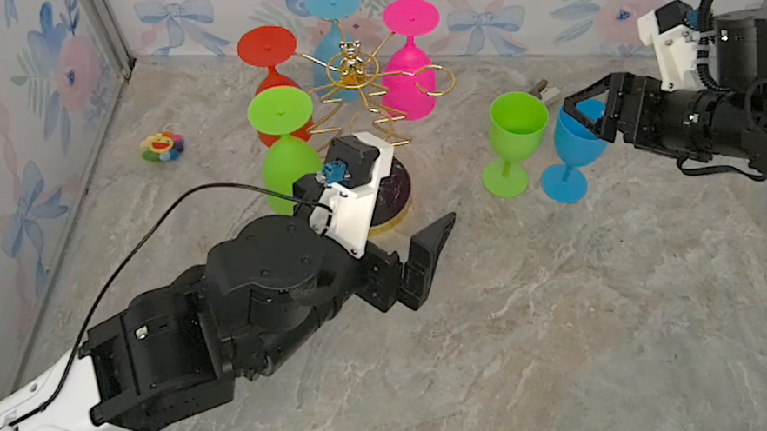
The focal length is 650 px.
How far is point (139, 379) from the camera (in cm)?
41.7
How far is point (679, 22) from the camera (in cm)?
62.1
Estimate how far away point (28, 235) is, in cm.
96.0
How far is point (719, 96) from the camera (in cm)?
57.5
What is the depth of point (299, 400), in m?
0.850
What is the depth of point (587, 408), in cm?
84.4
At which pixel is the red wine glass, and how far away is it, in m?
(270, 46), 0.827 m
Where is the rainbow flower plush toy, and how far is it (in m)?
(159, 146), 1.085 m
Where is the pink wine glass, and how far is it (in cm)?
(410, 73), 81.3 cm
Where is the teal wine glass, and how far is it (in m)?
(332, 3), 0.881 m
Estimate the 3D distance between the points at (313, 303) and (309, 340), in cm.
5.1
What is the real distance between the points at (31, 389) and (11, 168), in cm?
58.5
